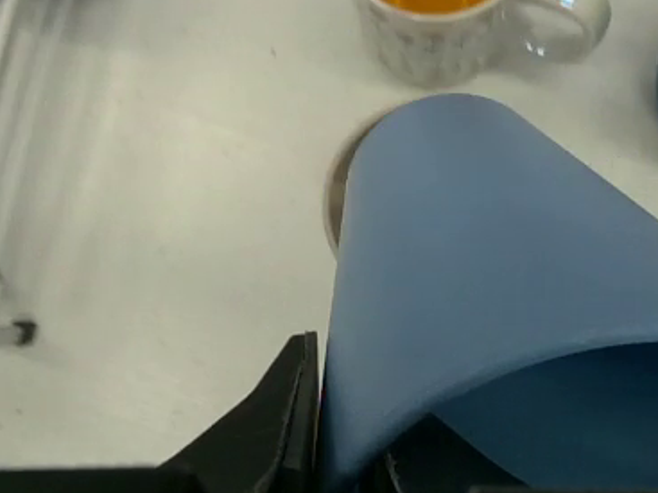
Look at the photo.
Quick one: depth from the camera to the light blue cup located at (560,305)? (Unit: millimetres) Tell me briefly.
87 mm from the camera.
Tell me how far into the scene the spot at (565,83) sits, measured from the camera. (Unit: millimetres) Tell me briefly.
Maybe 397 mm.
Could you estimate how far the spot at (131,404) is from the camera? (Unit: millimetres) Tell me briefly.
Roughly 433 mm from the viewpoint.
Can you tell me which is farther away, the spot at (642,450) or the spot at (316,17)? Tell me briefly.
The spot at (316,17) is the more distant one.
